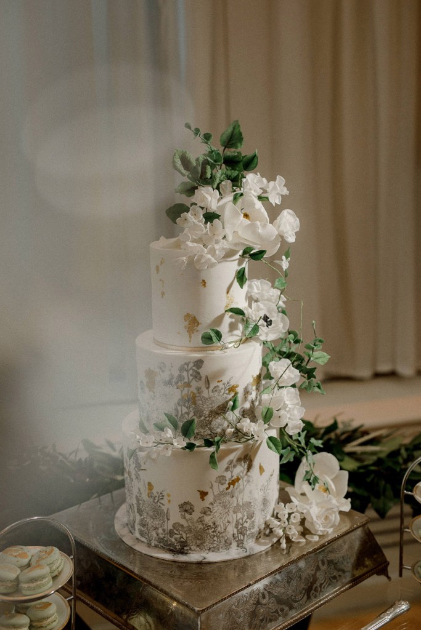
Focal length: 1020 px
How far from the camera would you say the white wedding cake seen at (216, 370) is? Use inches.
63.3 in.

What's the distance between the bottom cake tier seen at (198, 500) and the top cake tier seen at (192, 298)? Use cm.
32.9 cm.

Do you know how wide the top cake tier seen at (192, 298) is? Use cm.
16.5 cm.

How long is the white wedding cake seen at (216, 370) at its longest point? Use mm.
703 mm.

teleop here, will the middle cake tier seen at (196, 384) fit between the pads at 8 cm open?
No.

